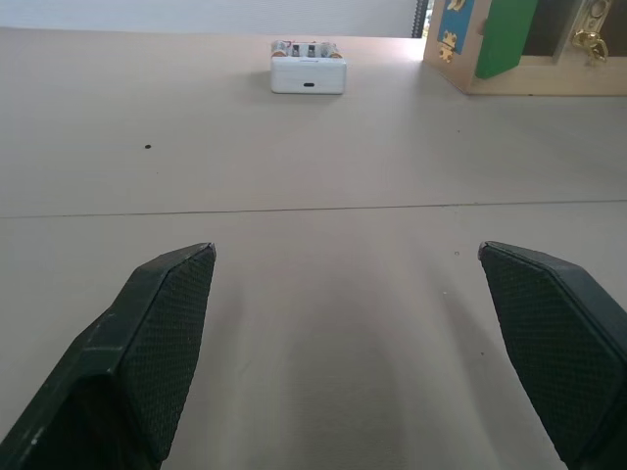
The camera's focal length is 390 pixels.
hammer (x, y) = No hammer in view.
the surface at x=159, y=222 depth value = 170 mm.
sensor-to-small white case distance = 304 mm.
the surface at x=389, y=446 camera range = 98 mm.
